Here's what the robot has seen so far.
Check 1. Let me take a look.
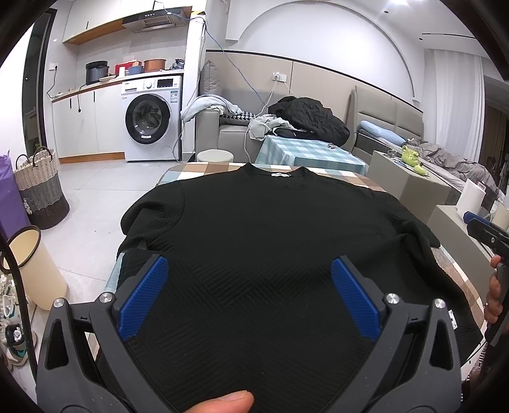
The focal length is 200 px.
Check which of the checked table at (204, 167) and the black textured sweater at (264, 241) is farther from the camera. the checked table
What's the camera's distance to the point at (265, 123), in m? 1.8 m
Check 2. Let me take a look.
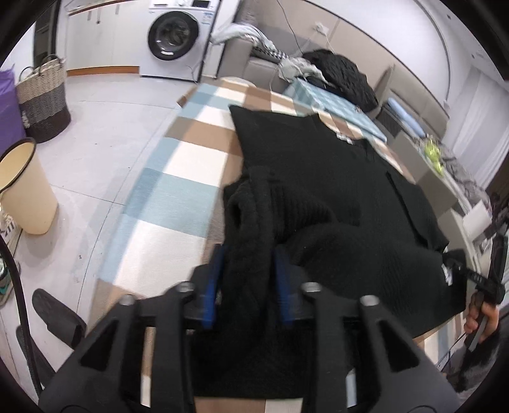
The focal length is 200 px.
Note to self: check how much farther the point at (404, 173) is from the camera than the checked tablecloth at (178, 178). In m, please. 0.3 m
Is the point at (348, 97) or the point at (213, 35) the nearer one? the point at (213, 35)
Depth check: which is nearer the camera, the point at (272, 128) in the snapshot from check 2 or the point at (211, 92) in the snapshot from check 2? the point at (272, 128) in the snapshot from check 2
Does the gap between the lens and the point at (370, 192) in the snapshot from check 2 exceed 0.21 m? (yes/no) yes
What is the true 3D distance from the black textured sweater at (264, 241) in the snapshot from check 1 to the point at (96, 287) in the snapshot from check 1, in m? 0.9 m
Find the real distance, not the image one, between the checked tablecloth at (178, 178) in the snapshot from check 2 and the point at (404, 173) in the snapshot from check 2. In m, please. 0.7 m
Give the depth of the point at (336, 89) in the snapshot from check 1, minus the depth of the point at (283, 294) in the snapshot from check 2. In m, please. 2.5 m
